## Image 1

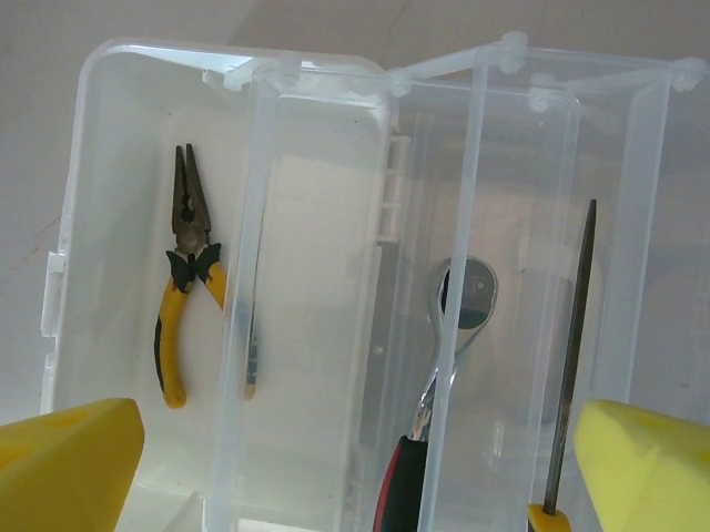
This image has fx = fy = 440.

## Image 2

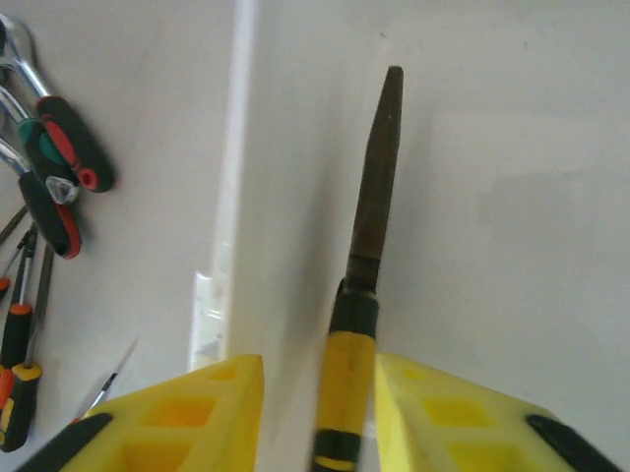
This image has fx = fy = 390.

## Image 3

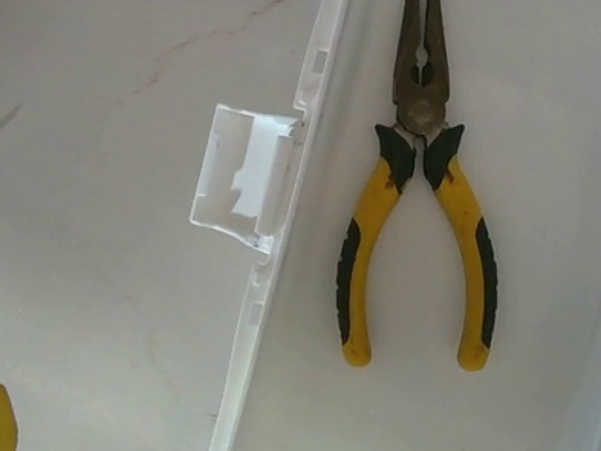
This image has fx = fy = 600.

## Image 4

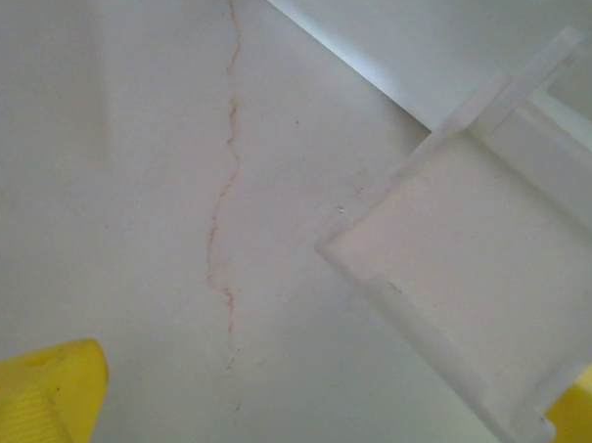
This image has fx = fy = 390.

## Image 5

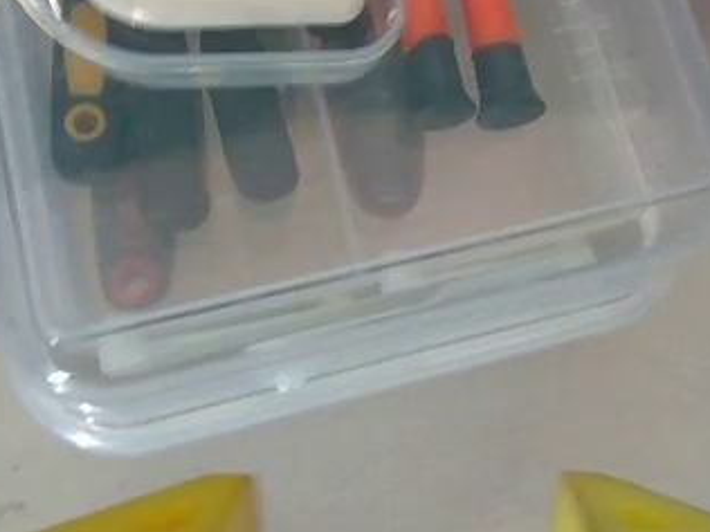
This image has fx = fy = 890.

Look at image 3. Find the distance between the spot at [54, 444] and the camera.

The depth of the spot at [54, 444] is 27.6 centimeters.

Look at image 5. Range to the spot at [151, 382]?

The range from the camera to the spot at [151, 382] is 19.8 centimeters.

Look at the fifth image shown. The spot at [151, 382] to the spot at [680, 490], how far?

The distance of the spot at [151, 382] from the spot at [680, 490] is about 17.1 centimeters.

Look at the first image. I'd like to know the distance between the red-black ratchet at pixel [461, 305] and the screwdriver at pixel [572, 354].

The red-black ratchet at pixel [461, 305] and the screwdriver at pixel [572, 354] sit about 4.2 centimeters from each other.

